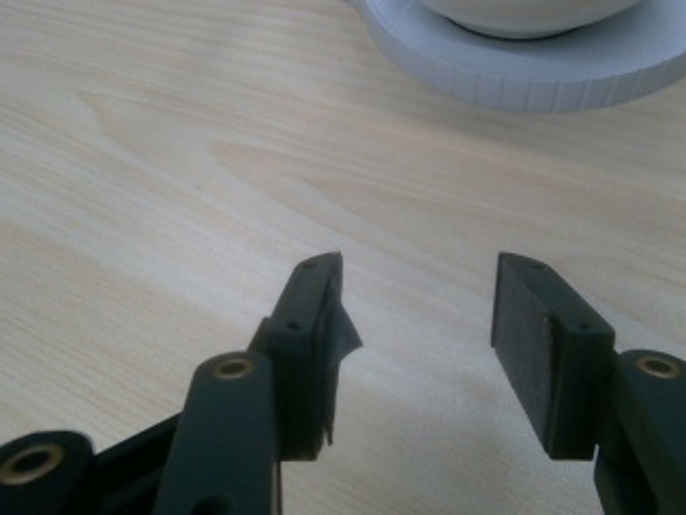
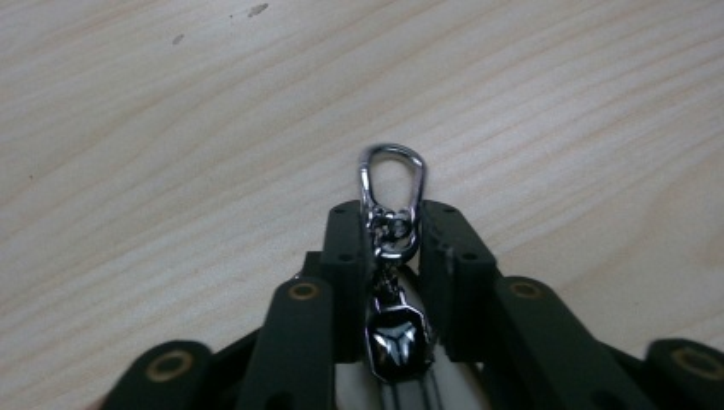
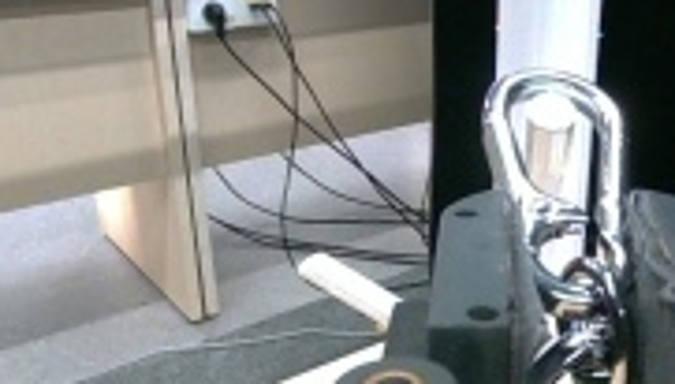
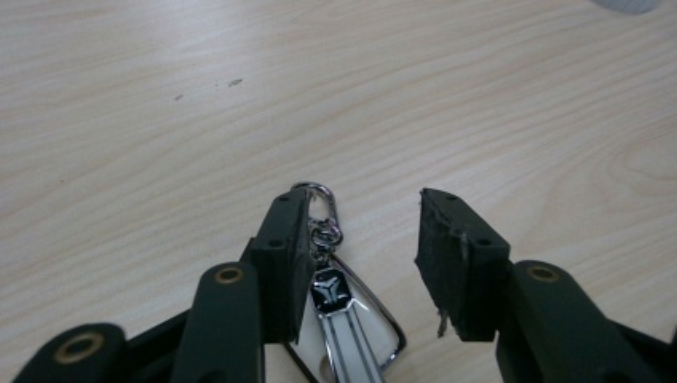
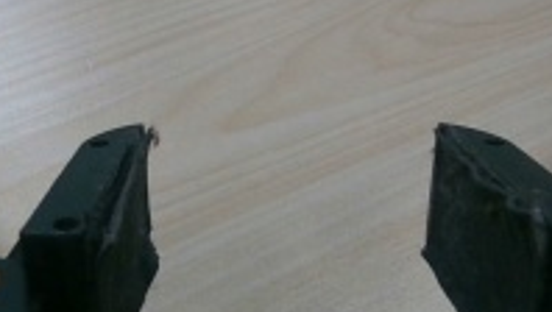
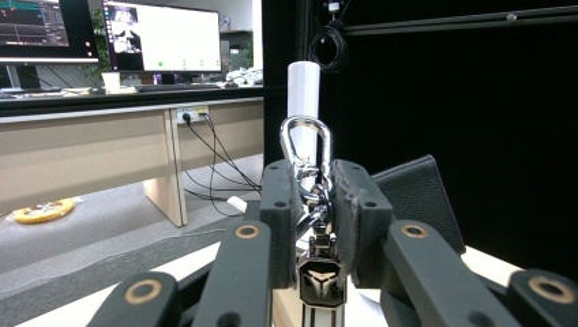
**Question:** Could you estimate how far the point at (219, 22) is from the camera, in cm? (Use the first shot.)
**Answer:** The point at (219, 22) sits about 24.6 cm away.

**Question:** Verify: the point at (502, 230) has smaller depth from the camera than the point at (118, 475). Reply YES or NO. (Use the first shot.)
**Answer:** NO

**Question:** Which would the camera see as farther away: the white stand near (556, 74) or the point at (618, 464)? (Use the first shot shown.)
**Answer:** I think the white stand near (556, 74).

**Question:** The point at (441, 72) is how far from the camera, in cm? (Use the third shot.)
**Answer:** 133.9 cm or so.

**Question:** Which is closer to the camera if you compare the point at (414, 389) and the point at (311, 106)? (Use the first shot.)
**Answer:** I'd say the point at (414, 389).

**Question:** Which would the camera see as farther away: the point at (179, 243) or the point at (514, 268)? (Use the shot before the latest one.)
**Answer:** My answer is the point at (179, 243).

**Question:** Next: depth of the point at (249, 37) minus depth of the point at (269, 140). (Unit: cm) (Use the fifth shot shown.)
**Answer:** 3.6 cm behind.

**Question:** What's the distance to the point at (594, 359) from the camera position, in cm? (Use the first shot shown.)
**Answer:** Somewhere near 6.9 cm.

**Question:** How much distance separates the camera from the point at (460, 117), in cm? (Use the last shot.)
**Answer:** Close to 92.8 cm.

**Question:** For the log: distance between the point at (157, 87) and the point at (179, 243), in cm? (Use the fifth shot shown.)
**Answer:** 6.3 cm

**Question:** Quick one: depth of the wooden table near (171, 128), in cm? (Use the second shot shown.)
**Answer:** It's about 13.7 cm away.

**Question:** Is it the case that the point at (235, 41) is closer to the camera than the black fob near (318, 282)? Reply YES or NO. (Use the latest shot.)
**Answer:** NO

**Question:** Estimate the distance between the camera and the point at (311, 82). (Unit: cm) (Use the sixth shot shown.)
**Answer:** Roughly 18.3 cm.

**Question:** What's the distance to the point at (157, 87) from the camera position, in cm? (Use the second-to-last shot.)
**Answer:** The camera is 19.4 cm from the point at (157, 87).

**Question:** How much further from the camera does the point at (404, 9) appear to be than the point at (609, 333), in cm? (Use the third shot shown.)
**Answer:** The gap is 161.9 cm.

